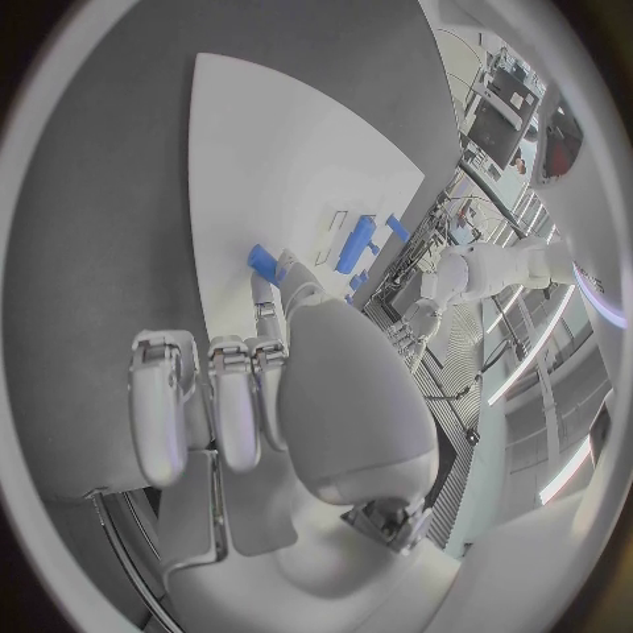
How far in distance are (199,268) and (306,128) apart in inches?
3.86

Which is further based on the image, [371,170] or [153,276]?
[371,170]

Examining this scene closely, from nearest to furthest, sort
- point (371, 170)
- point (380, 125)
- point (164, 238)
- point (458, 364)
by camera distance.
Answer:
point (164, 238) < point (380, 125) < point (371, 170) < point (458, 364)

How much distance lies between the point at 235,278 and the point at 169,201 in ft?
0.23

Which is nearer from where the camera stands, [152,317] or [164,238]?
[164,238]

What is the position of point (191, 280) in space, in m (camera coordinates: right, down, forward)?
(-0.082, -0.020, 0.107)

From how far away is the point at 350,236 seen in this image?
19.1cm

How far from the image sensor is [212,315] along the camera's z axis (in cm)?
14.1

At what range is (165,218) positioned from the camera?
0.07 meters

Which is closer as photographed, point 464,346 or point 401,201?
point 401,201

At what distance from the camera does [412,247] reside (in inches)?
26.82

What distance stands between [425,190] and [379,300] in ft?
2.27

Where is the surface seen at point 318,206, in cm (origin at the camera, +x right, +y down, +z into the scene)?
(0.7, -7.5, 14.2)

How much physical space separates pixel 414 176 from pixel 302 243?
24.6 cm

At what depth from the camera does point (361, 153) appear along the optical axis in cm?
12.9

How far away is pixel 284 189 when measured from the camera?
0.11 metres

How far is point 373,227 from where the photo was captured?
7.00 inches

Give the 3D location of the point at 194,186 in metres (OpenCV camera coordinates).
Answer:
(-0.058, -0.052, 0.068)

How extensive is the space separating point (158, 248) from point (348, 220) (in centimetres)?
18.0

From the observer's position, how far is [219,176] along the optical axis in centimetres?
7.4

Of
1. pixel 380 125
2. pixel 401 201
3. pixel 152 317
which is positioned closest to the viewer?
pixel 152 317

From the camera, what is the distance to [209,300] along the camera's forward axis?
12.6cm

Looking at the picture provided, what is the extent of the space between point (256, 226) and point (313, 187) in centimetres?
5.0
